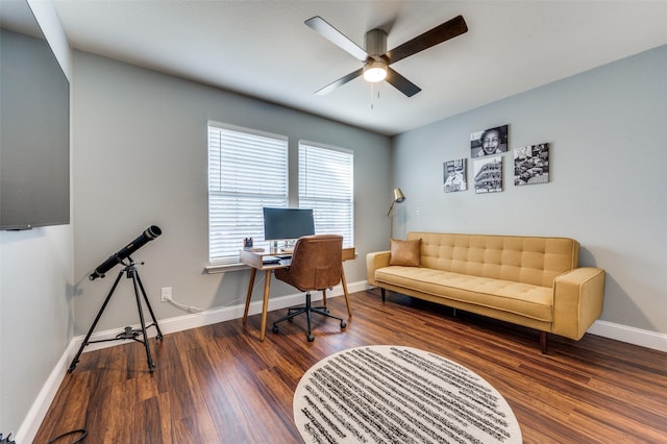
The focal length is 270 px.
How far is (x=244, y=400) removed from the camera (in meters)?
1.58

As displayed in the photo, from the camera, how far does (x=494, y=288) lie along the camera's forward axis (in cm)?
250

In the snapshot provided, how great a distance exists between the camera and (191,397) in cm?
161

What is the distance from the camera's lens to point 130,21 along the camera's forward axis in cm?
185

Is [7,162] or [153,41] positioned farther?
[153,41]

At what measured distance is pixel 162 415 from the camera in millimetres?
1460

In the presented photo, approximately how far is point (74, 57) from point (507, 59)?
359cm

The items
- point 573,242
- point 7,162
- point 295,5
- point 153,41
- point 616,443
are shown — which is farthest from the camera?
point 573,242

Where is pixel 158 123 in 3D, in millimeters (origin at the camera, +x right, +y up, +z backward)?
(-1626, 918, -2477)

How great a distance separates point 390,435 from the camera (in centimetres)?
132

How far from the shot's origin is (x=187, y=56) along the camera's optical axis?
2250mm

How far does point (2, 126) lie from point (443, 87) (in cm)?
314

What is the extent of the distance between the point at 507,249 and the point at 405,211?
1561mm

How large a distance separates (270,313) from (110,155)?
2144 mm

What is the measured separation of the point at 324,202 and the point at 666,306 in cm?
333

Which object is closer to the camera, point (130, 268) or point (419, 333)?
point (130, 268)

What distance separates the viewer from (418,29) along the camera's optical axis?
75.9 inches

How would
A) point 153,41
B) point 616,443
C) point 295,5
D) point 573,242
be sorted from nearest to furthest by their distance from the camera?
point 616,443
point 295,5
point 153,41
point 573,242

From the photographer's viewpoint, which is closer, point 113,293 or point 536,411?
point 536,411

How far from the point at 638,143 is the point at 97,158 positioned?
4570 mm

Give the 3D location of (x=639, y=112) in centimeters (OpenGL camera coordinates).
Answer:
(260, 94, -226)

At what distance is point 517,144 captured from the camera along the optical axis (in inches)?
117

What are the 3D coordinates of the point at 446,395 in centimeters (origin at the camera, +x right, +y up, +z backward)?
(68, -105, -161)
